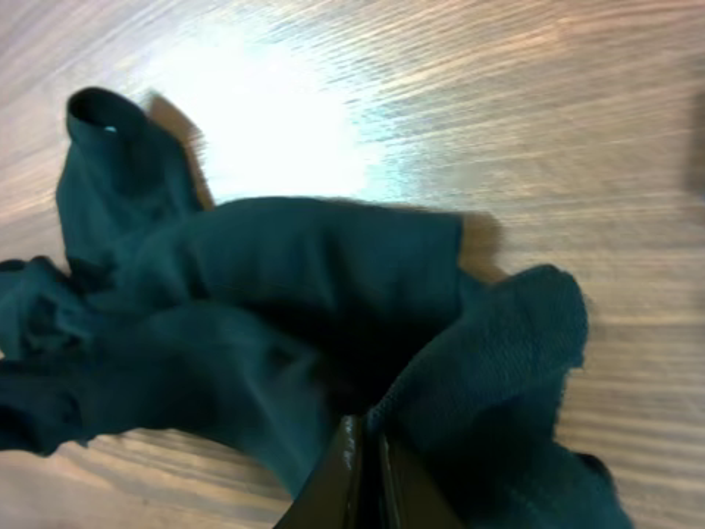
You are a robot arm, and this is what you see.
So how far away from us is the spot at 196,422 in this picture (millimeters)?

338 millimeters

I need to know: is the spot at 60,194 over 200 millimeters from the camera? Reply YES or NO.

YES

how far away is the spot at 645,359 from the camera in this shot
Measure in millimeters.

203 millimeters

Can you tell how far the spot at 447,259 is from the camera (millimeters)?

228 millimeters

what is distance of the spot at 229,138 to the camera
Measure in millimeters.

311 millimeters

I'd like the distance from the camera to the spot at 461,33. Measure in millimeters.

223 millimeters

Measure the straight-line distance from the spot at 60,194 to the spot at 552,31. Measure in millimeters.

357 millimeters

